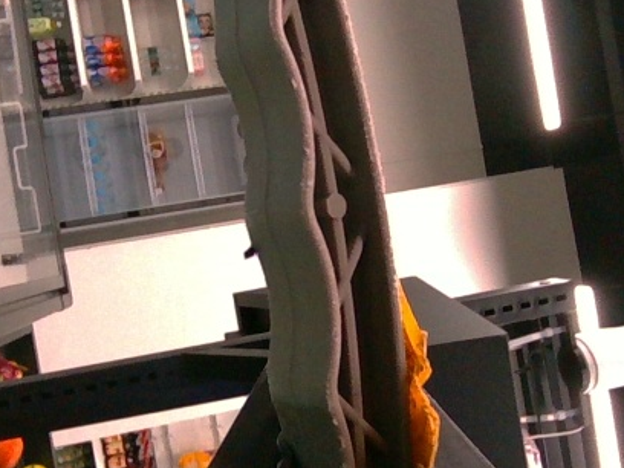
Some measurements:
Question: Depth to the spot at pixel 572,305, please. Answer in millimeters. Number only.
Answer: 780

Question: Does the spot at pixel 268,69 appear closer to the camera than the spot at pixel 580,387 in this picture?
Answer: Yes.

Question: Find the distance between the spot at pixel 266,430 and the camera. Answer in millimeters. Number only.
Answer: 74

